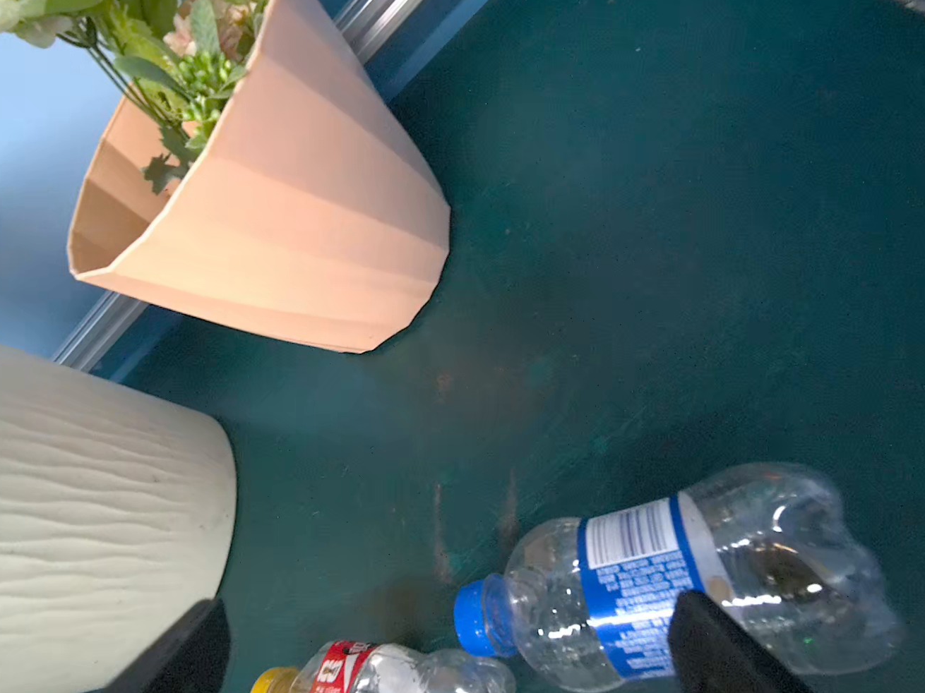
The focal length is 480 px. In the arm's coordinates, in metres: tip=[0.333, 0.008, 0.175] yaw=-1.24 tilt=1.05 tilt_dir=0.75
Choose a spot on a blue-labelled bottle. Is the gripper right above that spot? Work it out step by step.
Blue-labelled bottle: at (670, 576)
Where the gripper would land: (595, 605)
Offset right in the picture ≈ 0.027 m
Offset up in the picture ≈ 0.008 m
Picture right, in the arm's axes = (cos(yaw), sin(yaw)) = (cos(-1.24), sin(-1.24)) = (0.325, -0.946)
Picture up, in the arm's axes = (-sin(yaw), cos(yaw)) = (0.946, 0.325)
Move = offset right × picture right + offset up × picture up = 0.027 × (0.325, -0.946) + 0.008 × (0.946, 0.325) = (0.016, -0.023) m
Goal = tip + move = (0.333, 0.008) + (0.016, -0.023) = (0.349, -0.015) m
Distance to move = √(0.016² + (-0.023)²) = 0.028 m
Lined up (within 0.02 m)? 0.028 ≥ 0.02, so no
